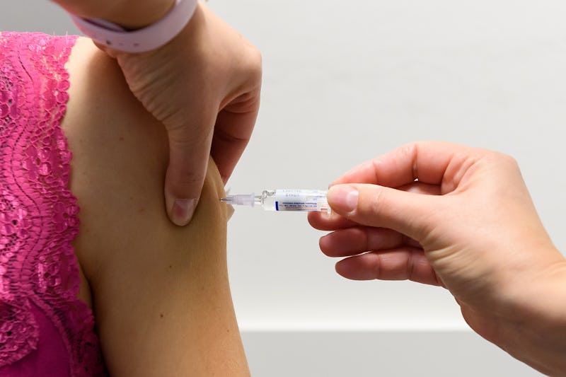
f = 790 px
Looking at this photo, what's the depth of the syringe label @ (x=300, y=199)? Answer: approximately 35.5 centimeters
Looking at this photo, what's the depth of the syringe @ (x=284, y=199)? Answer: approximately 35.5 centimeters
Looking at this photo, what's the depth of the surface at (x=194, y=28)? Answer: approximately 27.1 centimeters
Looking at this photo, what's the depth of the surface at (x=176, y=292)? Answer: approximately 29.9 centimeters
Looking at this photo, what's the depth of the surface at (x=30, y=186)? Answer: approximately 27.4 centimeters
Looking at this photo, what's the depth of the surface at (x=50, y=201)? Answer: approximately 27.6 centimeters
